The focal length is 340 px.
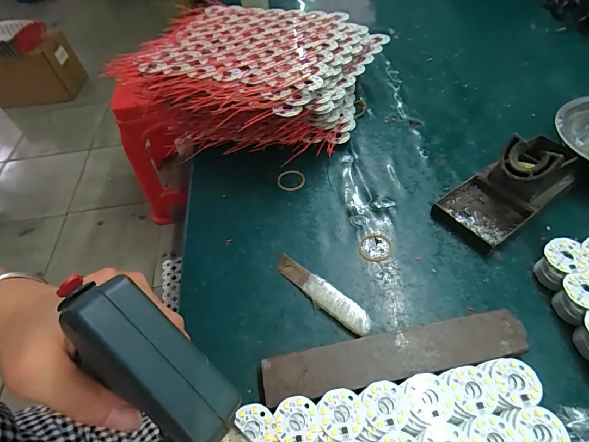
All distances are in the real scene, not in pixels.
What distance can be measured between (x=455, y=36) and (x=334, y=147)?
0.356 m

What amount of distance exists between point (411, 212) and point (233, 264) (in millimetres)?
190

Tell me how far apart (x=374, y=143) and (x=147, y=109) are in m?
0.650

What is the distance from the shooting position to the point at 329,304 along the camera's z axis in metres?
0.294

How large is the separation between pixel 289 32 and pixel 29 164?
5.115 feet

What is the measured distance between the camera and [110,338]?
137 mm

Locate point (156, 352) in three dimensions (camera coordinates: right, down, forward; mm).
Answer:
(-58, 55, 143)

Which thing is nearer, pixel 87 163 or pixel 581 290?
pixel 581 290

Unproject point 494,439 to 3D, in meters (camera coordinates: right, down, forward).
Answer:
(0.128, 0.140, 0.219)

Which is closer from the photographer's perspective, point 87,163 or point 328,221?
point 328,221

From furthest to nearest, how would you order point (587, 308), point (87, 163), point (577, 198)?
point (87, 163)
point (577, 198)
point (587, 308)

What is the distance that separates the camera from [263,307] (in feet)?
1.001

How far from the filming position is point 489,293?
29.7 cm

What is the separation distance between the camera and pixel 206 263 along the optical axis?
1.105ft

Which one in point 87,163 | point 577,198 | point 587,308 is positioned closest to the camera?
point 587,308

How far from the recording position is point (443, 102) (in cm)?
45.5

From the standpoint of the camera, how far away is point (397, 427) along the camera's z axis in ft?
0.741

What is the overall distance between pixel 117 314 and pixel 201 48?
370 millimetres

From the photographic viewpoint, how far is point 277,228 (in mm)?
352

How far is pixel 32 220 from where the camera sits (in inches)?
50.00

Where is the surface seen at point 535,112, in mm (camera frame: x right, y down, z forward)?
(309, -139, 436)

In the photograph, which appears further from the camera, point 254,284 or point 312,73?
point 312,73

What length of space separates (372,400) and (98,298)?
190 mm
